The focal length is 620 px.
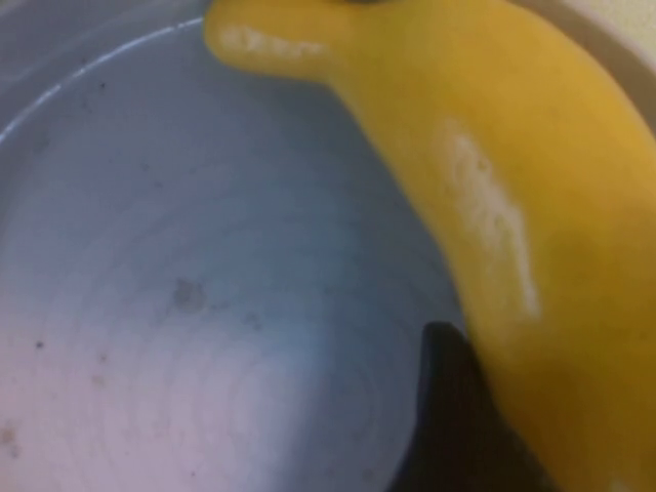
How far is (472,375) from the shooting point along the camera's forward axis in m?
0.096

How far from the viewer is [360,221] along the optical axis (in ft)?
0.434

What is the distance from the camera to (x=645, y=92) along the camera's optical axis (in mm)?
116

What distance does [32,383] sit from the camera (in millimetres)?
132

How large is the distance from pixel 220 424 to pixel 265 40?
3.30 inches

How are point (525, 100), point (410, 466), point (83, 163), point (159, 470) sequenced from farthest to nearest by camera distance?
1. point (159, 470)
2. point (83, 163)
3. point (525, 100)
4. point (410, 466)

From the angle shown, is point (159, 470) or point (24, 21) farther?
point (159, 470)

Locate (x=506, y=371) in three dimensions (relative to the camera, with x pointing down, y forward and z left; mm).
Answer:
(18, 100, -29)

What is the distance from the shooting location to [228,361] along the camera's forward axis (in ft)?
0.453

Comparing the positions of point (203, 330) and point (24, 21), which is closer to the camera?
point (24, 21)

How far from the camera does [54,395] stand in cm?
13.4

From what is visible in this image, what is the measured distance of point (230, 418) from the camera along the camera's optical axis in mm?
142

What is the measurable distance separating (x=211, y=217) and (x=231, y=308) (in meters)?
0.020

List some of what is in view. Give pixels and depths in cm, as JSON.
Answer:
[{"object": "close-up banana", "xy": [513, 205], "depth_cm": 9.6}]

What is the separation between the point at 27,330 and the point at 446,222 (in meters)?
0.088

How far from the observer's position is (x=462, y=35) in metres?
0.099

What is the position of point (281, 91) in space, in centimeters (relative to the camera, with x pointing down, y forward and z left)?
(-3.3, 12.3, 0.9)

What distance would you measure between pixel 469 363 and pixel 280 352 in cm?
5.2
